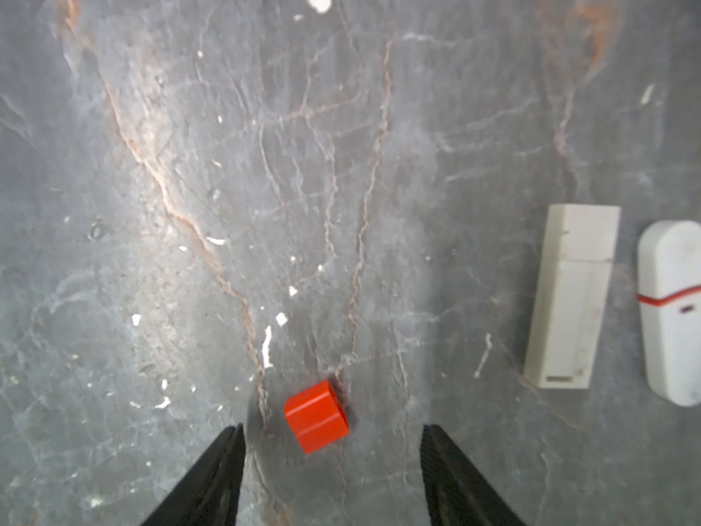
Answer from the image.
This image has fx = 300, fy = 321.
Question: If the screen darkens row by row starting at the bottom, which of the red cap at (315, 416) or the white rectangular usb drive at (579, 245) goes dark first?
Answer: the red cap

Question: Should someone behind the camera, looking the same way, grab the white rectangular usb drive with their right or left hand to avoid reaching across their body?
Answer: right

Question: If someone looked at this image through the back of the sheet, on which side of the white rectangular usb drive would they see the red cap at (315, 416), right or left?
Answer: right

